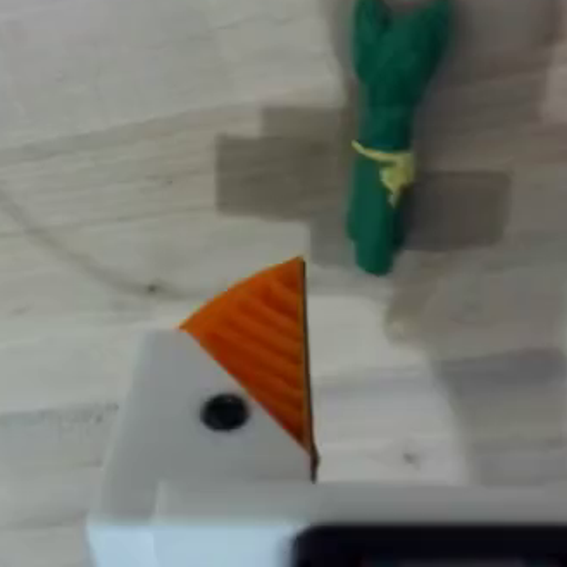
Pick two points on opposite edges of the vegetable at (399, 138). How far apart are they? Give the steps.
Real span ≈ 9.2 cm
Edge pixels: (397, 253), (403, 11)
Span in the image = sqrt((403 - 397)^2 + (253 - 11)^2) = 242 px
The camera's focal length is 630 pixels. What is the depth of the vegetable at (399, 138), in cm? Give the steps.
Depth = focal length * real span / span in the image = 630 * 9.2 / 242 = 24.0 cm
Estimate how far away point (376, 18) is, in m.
0.210
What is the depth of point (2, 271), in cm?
29.2
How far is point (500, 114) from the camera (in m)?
0.239
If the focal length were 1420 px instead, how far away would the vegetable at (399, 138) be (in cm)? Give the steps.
Depth = focal length * real span / span in the image = 1420 * 9.2 / 242 = 54.0 cm
